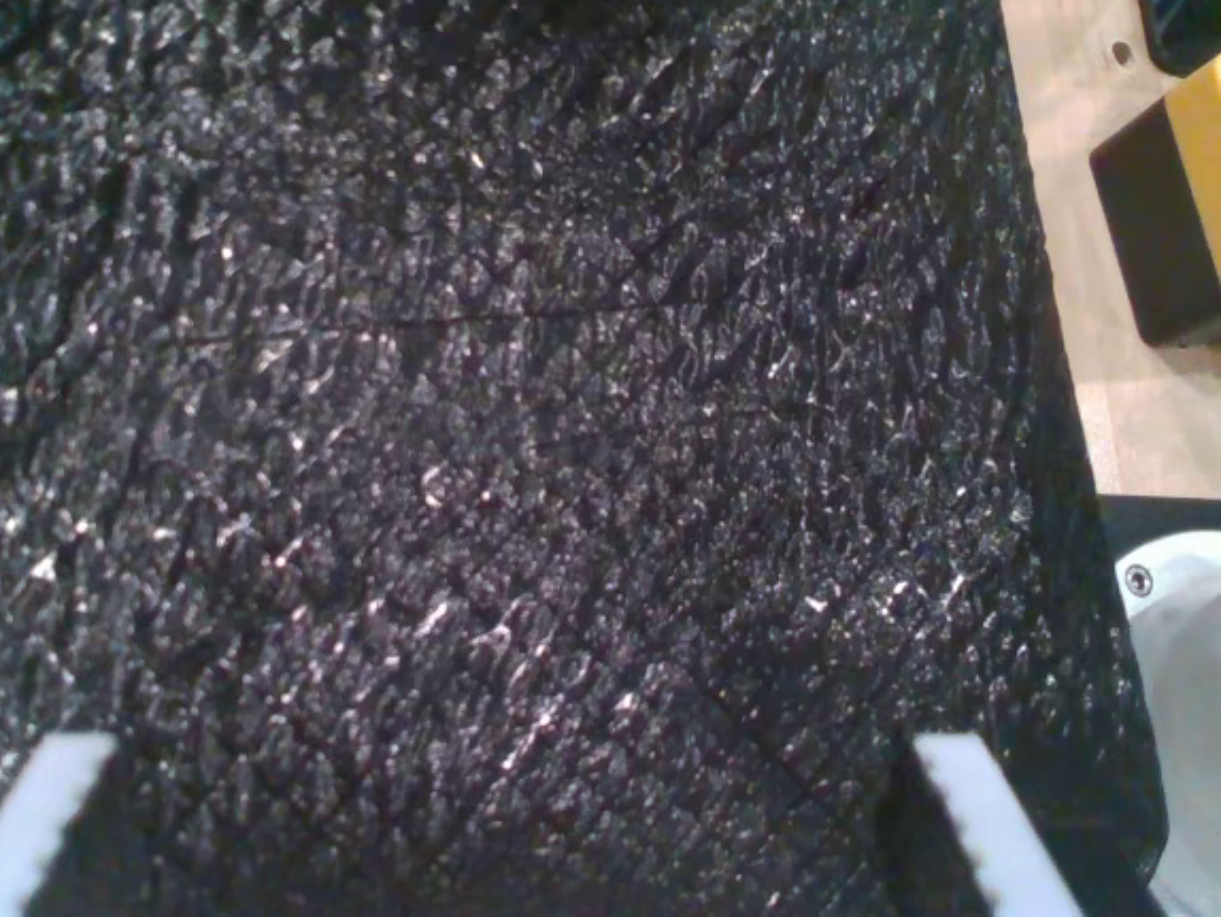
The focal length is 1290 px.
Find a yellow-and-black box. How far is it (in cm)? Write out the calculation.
Pixel: (1158, 171)
Edge pixels: (1156, 103), (1156, 343)
Size in pixels = 343 - 103 = 240 px
Actual size: about 7.1 cm
Distance = focal length * actual size / size in pixels = 1290 * 7.1 / 240 = 38.2 cm
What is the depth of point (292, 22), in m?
0.262
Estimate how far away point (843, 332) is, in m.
0.273
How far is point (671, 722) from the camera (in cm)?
23.4
